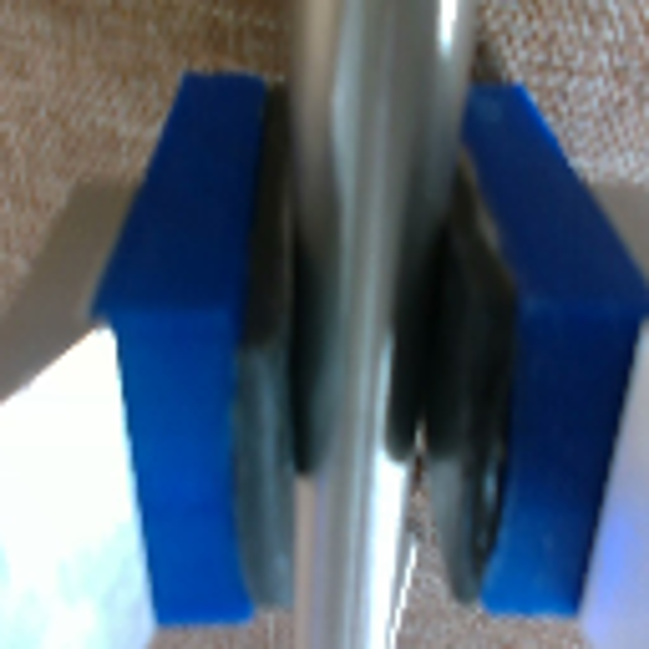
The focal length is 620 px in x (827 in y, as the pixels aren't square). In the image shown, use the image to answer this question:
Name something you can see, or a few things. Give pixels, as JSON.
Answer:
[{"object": "thin silver handle", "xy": [377, 129]}]

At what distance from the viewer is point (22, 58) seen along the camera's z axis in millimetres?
98

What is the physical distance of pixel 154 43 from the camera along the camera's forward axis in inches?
3.70

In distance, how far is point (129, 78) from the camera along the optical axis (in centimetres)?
9.7

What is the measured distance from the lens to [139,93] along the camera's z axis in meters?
0.099

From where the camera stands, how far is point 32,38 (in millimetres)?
96

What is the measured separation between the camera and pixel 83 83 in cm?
9.9

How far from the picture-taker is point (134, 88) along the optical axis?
3.87 inches

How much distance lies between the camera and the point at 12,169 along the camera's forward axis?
107mm
